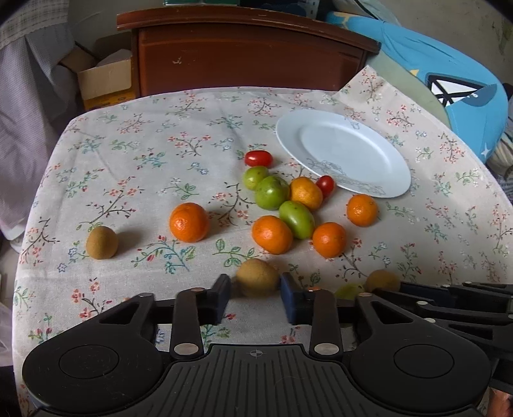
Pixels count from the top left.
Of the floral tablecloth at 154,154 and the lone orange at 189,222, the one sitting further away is the floral tablecloth.
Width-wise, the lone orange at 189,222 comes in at 3 cm.
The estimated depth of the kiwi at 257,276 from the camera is 16 cm.
